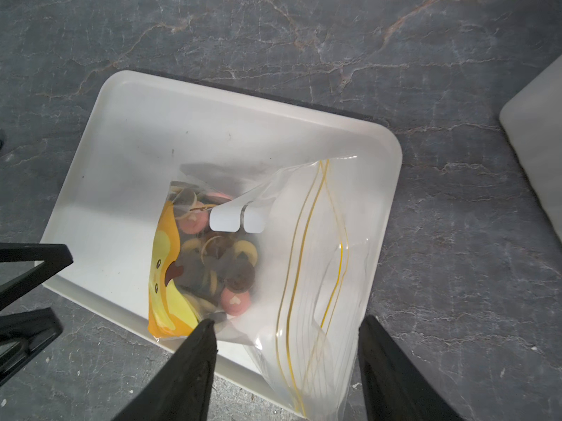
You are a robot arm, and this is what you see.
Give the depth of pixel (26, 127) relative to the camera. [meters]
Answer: 0.347
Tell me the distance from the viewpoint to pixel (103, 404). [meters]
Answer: 0.269
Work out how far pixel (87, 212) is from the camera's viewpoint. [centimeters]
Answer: 30.3
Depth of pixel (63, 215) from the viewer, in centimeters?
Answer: 30.9
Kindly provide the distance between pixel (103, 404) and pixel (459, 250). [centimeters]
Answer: 40.4
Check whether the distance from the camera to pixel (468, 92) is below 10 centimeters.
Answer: no
